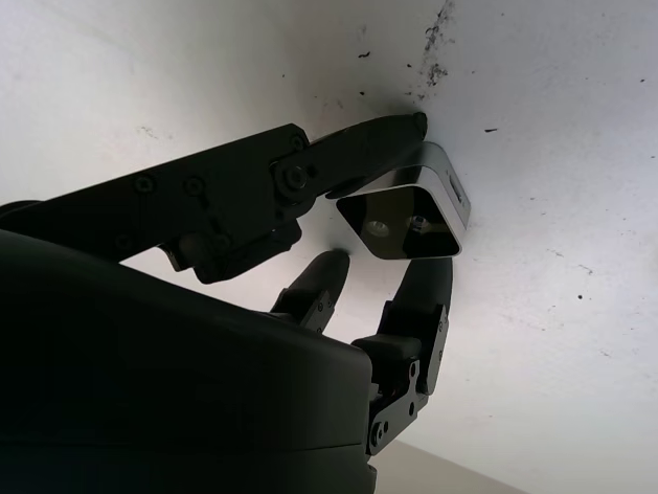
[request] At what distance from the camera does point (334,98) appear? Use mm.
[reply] Around 155 mm.
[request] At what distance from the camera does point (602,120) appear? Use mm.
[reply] Around 123 mm.
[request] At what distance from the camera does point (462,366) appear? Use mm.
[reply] Around 313 mm.
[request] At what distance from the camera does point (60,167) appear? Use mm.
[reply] Around 288 mm.
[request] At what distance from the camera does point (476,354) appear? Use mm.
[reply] Around 288 mm.
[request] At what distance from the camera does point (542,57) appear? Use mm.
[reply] Around 115 mm.
